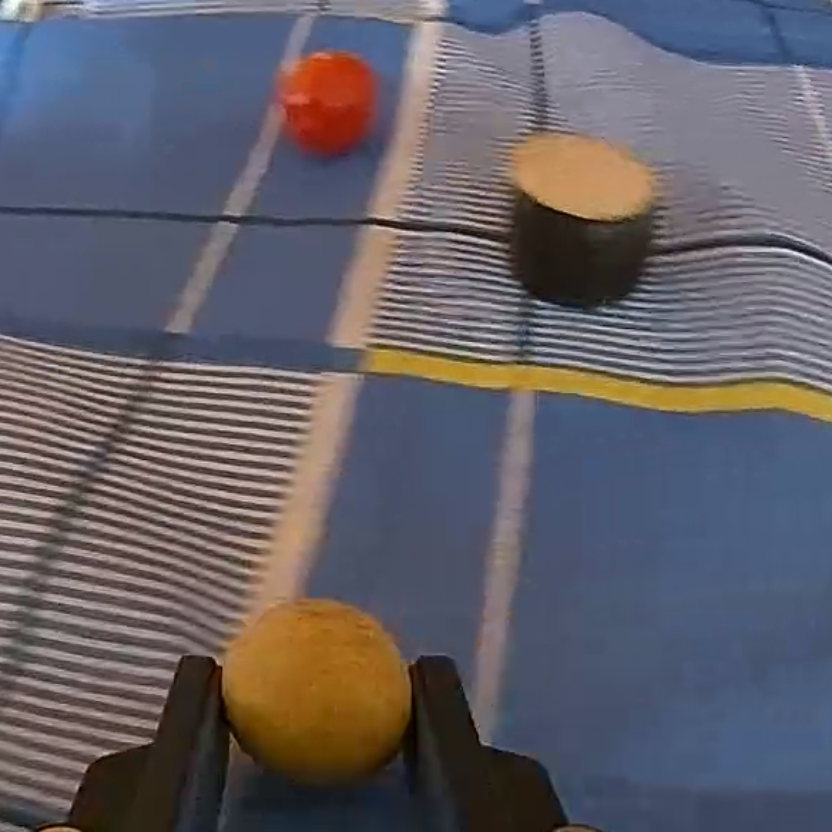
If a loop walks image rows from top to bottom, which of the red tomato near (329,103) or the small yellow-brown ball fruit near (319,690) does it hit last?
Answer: the small yellow-brown ball fruit
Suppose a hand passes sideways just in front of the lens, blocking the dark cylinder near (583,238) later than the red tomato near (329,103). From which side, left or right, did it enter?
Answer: left
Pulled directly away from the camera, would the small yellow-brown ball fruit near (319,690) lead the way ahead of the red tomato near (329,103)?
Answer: no
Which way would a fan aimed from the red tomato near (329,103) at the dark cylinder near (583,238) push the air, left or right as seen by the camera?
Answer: right
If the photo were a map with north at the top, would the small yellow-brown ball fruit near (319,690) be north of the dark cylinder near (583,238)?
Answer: no
